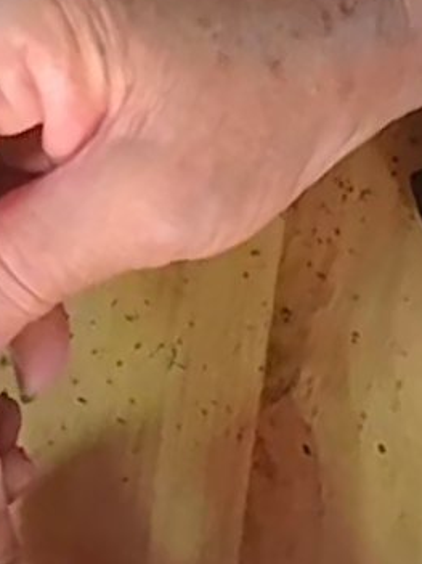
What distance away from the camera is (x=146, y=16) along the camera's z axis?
0.507ft

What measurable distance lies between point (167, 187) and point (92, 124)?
0.02 metres

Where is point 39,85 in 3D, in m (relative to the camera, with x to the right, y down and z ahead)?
(-0.029, -0.033, 0.156)

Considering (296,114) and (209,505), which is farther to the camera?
(209,505)

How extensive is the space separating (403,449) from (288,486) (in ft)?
0.11

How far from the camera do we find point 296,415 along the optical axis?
0.867ft

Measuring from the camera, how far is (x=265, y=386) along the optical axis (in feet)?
0.87

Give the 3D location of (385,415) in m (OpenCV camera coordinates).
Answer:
(0.048, 0.036, 0.266)

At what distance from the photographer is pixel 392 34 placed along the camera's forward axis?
0.589 feet

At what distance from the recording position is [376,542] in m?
0.26

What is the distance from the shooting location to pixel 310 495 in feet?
0.86

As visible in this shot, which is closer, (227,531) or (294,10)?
(294,10)

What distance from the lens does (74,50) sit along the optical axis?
0.504ft

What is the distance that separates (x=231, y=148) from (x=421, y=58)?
51 millimetres

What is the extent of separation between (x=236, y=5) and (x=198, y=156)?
2.8cm

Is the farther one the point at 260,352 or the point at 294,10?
the point at 260,352

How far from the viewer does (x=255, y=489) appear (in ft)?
0.86

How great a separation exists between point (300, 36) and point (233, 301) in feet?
0.38

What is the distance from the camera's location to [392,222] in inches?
10.81

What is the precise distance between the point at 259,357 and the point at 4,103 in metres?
0.13

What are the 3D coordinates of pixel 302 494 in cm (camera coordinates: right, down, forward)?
(2.4, 5.6, 26.2)
